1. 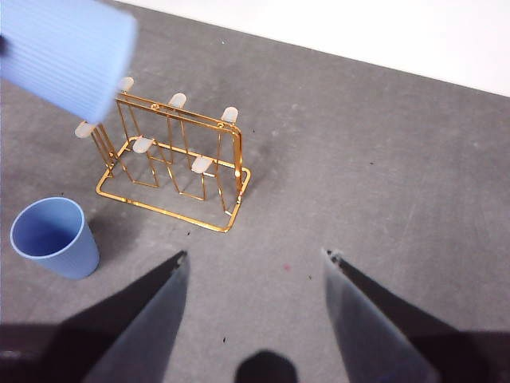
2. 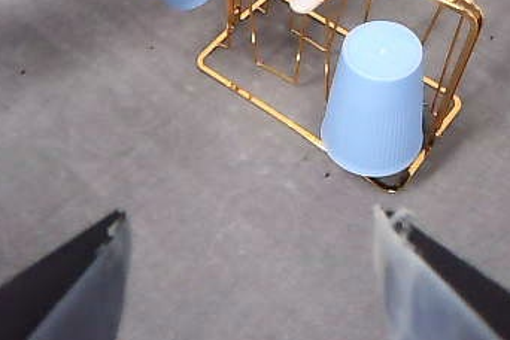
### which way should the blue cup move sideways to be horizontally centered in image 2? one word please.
Left

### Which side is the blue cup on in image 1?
Left

